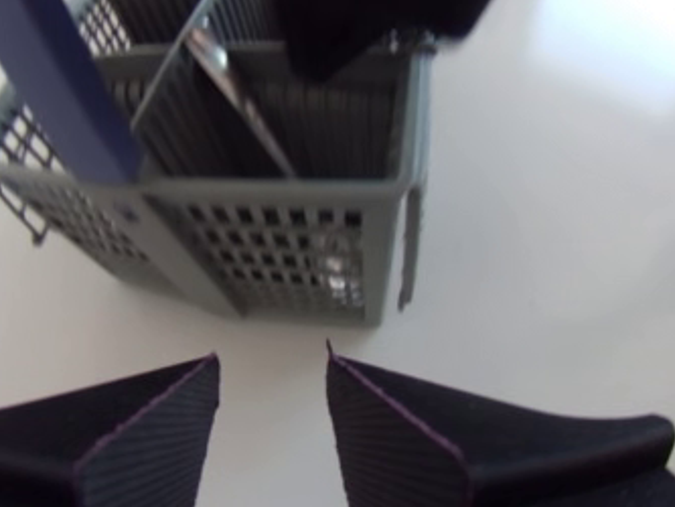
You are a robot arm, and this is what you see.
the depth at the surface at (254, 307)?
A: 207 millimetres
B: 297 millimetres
A
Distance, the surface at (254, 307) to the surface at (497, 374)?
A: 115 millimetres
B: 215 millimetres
A
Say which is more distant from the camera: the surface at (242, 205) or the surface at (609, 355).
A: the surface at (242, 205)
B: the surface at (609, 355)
B
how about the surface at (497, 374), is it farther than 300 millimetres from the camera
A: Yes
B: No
B
